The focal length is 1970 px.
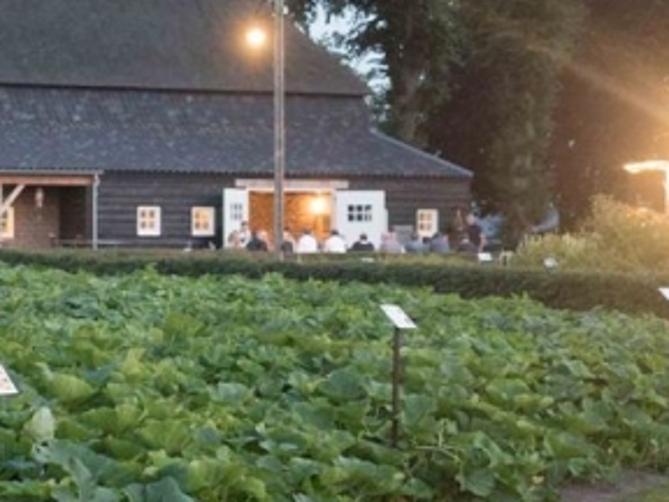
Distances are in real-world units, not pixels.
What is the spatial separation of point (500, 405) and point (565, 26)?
39592 millimetres

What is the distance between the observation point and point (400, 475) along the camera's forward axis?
34.6 feet

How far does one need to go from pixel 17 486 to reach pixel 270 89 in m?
44.7

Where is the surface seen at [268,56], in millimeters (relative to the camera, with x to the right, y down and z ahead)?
(-1779, -5214, 52923)

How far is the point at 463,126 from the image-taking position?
197 ft

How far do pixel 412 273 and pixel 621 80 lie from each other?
33.8 metres

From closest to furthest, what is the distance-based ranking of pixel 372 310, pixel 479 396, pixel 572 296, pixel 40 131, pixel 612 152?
1. pixel 479 396
2. pixel 372 310
3. pixel 572 296
4. pixel 40 131
5. pixel 612 152

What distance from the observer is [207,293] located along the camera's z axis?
1989 cm

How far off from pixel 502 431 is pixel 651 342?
4146mm

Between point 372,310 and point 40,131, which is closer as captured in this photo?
point 372,310

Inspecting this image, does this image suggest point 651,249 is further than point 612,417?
Yes

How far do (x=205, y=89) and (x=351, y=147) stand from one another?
4.14m

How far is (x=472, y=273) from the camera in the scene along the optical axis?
24710mm

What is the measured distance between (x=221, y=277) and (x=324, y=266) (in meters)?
1.46

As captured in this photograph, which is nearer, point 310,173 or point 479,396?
point 479,396

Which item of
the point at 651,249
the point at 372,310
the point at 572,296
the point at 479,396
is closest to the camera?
the point at 479,396

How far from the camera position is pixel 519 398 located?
484 inches

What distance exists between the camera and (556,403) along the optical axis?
43.2 feet

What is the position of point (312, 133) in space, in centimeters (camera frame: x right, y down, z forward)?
(-58, -307, 5157)

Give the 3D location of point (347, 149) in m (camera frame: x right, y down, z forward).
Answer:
(0.33, -2.63, 51.17)

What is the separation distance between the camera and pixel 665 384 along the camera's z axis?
14366 mm

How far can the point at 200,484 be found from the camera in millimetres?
8539

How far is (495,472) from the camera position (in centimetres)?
1106
